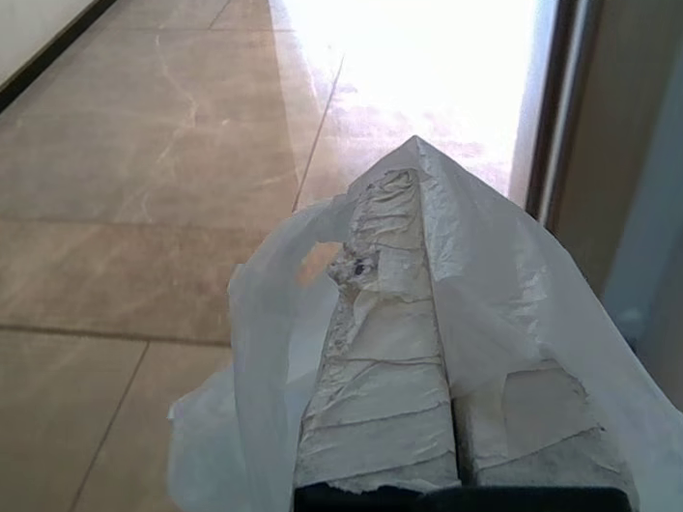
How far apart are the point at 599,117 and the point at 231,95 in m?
1.05

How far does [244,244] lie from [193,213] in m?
0.14

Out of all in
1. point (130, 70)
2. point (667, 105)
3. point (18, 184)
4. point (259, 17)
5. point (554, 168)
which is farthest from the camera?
point (259, 17)

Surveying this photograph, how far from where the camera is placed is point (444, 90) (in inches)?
56.49

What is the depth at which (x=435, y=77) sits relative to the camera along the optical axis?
147.5 cm

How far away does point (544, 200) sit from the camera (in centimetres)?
69.7

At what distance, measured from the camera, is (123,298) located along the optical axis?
102.4 centimetres

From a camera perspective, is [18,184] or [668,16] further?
[18,184]

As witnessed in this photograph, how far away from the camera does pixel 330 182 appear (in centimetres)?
123.0

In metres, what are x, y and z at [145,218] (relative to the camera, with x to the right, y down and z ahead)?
(-0.361, -0.069, 1.167)

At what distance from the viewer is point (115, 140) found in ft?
4.46

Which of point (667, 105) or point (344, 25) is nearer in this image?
point (667, 105)

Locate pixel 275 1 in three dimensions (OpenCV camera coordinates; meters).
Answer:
(-0.199, -0.768, 1.860)

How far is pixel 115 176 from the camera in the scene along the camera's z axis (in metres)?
1.27

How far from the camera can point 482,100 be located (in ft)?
4.56

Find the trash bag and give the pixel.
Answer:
[543, 312]

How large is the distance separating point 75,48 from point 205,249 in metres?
0.95

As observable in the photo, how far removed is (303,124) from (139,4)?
89.9 centimetres
